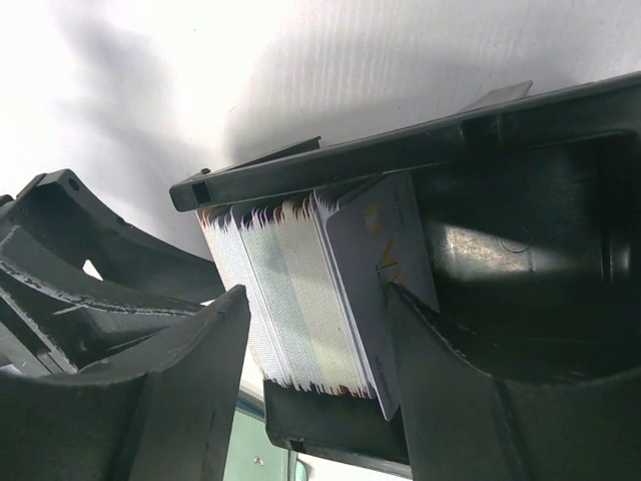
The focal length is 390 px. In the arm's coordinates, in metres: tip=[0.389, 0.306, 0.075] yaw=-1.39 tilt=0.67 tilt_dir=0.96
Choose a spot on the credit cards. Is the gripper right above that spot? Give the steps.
Credit cards: pixel (300, 301)
Spot straight below the gripper: (324, 281)
Error right in the picture ≈ -0.012 m
Error up in the picture ≈ -0.013 m
Picture right, in the arm's axes = (cos(yaw), sin(yaw)) = (cos(-1.39), sin(-1.39)) = (0.180, -0.984)
Picture up, in the arm's axes = (-sin(yaw), cos(yaw)) = (0.984, 0.180)
Move = error right × picture right + error up × picture up = -0.012 × (0.180, -0.984) + (-0.013) × (0.984, 0.180) = (-0.015, 0.009) m
Goal = tip + move = (0.389, 0.306) + (-0.015, 0.009) = (0.374, 0.315) m
Distance to move = √((-0.015)² + 0.009²) = 0.017 m
Lined up (within 0.02 m)? 0.017 < 0.02, so yes
